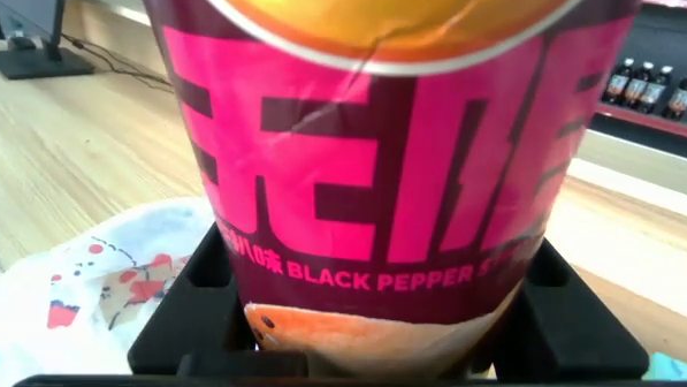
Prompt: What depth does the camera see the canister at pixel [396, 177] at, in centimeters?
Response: roughly 5.1 cm

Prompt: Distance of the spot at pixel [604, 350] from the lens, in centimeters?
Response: roughly 6.7 cm

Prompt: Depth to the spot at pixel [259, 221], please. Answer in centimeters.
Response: roughly 6.0 cm

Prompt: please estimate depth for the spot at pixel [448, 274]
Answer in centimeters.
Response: roughly 6.1 cm

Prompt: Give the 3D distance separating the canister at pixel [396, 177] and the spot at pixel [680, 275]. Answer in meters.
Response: roughly 0.577 m

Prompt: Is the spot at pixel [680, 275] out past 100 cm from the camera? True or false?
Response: false

